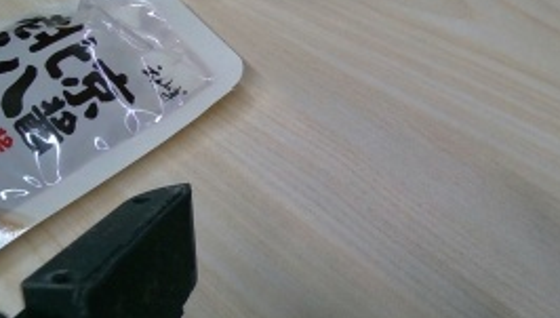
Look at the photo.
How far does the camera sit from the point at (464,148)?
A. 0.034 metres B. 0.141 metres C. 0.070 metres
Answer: B
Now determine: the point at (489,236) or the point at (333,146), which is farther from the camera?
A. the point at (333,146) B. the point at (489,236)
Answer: A
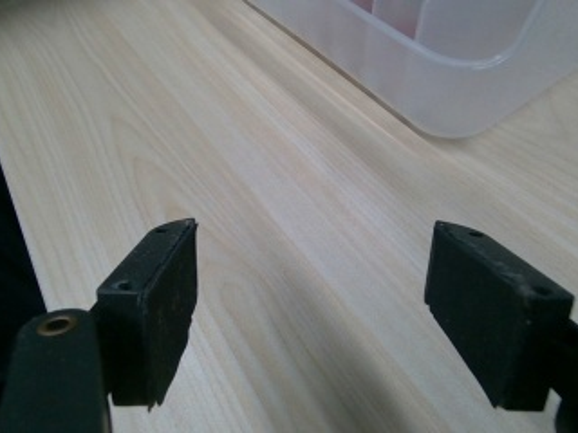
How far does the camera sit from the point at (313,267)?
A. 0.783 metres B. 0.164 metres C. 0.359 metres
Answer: B
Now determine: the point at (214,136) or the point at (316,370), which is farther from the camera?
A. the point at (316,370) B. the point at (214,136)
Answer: B
